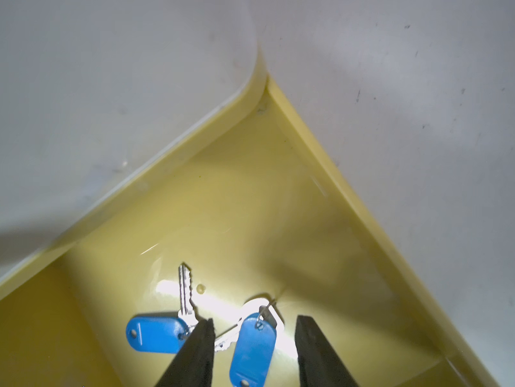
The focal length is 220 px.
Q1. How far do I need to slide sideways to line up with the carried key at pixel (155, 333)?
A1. left by 5.6 cm

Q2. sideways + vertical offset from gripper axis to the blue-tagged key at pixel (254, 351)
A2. right by 0.9 cm / down by 4.7 cm

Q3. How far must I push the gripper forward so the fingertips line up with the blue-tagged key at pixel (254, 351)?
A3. 1.7 cm

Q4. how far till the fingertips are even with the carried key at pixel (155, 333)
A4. 2.9 cm

